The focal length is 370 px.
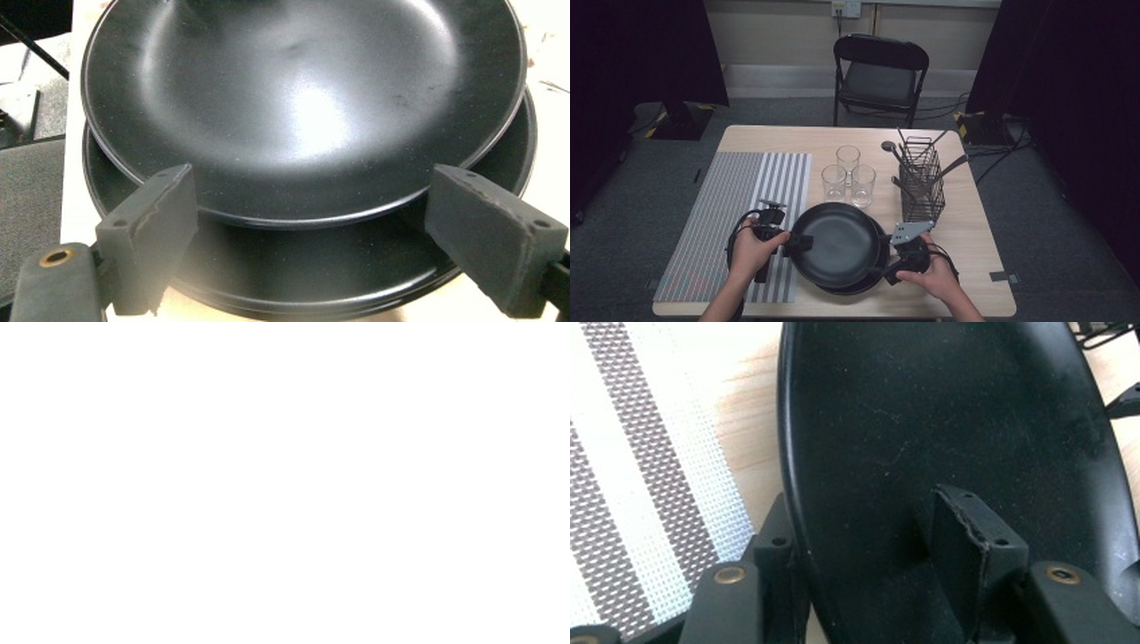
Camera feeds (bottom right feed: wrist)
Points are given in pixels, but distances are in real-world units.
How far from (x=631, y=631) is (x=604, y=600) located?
1.1cm

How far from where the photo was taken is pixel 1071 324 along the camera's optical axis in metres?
0.32

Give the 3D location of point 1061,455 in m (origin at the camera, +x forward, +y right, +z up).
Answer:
(0.197, 0.108, 0.014)

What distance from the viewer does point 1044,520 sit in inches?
6.84

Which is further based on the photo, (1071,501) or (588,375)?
(1071,501)

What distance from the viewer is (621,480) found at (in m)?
0.10

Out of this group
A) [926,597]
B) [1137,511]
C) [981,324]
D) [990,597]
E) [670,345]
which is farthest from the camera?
[1137,511]

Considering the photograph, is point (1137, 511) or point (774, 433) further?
point (1137, 511)

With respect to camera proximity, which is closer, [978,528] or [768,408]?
[978,528]

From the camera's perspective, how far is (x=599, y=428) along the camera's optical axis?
0.10 metres

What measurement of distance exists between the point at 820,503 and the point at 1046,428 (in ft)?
0.53

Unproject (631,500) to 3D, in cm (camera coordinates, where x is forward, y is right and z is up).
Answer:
(10.3, -6.5, -0.5)

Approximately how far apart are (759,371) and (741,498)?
0.05 metres

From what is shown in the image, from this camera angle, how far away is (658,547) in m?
0.10

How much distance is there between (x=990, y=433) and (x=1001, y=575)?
0.350 ft

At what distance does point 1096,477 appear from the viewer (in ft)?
0.67

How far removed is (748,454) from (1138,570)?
203 millimetres

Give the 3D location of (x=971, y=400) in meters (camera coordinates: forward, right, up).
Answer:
(0.163, 0.051, 0.036)

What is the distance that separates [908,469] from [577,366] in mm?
101

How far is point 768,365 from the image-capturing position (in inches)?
5.50

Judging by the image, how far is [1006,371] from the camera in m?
0.19

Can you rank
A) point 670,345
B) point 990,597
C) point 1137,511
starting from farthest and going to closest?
point 1137,511 > point 670,345 > point 990,597

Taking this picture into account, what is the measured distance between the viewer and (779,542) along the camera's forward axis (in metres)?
0.07
